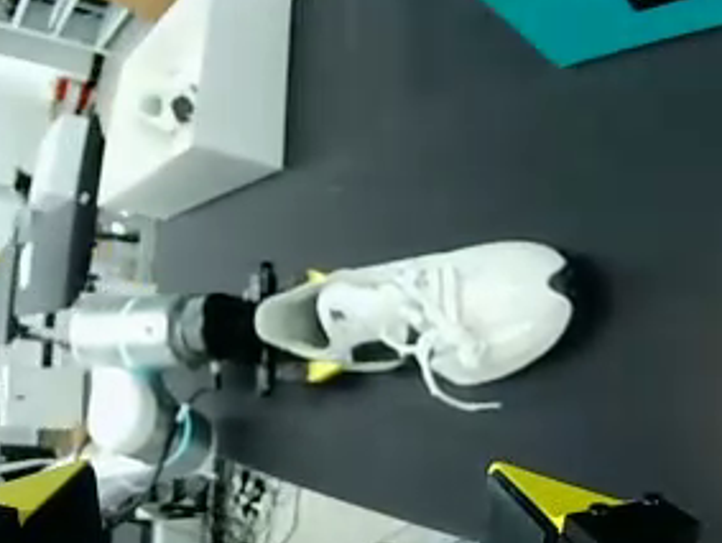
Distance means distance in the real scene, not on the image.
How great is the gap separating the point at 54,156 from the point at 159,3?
2310mm

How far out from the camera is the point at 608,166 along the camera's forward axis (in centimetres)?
39.7

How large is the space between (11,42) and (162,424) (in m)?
5.12

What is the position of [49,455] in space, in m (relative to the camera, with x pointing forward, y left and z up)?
(3.980, 2.693, -1.625)

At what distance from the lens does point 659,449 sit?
0.34 metres

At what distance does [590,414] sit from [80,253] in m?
1.68

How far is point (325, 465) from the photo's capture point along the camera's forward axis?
1.910 ft

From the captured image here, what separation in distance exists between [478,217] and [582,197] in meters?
0.10

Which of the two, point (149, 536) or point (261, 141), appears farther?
point (149, 536)

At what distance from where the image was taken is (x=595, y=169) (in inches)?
15.95

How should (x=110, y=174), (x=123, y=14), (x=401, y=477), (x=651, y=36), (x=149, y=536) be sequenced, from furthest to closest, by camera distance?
1. (x=123, y=14)
2. (x=149, y=536)
3. (x=110, y=174)
4. (x=401, y=477)
5. (x=651, y=36)

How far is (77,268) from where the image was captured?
1.62m

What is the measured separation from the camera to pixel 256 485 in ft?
6.27

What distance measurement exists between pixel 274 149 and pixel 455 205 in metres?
0.31

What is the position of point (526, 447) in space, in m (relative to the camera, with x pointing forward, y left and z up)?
(0.415, -0.139, -0.143)

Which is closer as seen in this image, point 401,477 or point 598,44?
point 598,44

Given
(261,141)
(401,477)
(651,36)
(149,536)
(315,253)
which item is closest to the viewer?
(651,36)

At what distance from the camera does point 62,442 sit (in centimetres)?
371.5

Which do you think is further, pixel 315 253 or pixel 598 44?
pixel 315 253

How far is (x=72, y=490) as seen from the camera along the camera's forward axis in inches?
3.73

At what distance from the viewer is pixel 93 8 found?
4355 millimetres

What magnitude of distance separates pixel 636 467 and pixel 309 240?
45.0 cm

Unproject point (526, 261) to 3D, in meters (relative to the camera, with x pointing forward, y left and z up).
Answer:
(0.388, -0.123, 0.008)
